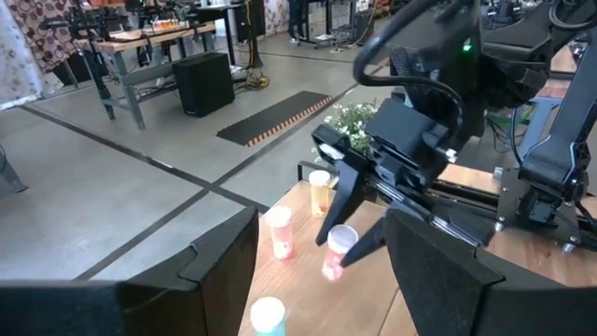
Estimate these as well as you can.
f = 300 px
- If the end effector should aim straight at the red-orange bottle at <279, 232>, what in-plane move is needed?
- 3.4cm to the left and 12.2cm down.
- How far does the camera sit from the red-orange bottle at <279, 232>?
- 33.2cm.
